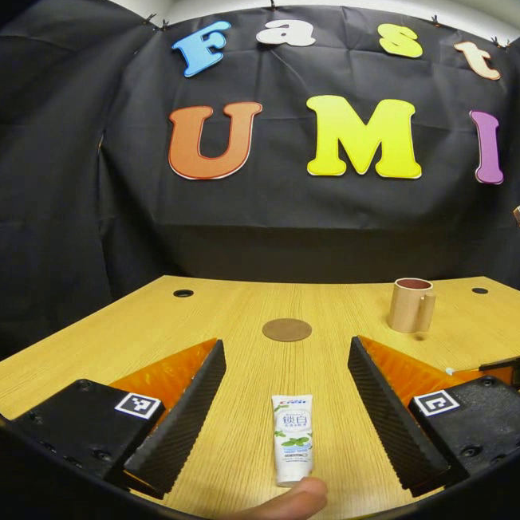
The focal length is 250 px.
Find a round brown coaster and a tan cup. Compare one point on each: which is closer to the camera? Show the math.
Round brown coaster: pixel (283, 329), depth: about 43.6 cm
Tan cup: pixel (411, 311), depth: about 39.4 cm
Comparison: 39.4 < 43.6
Answer: tan cup
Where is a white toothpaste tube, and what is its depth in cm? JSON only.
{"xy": [290, 407], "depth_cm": 23.1}
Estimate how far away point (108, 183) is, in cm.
65.9
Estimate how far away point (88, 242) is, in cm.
62.8
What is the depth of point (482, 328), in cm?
37.7
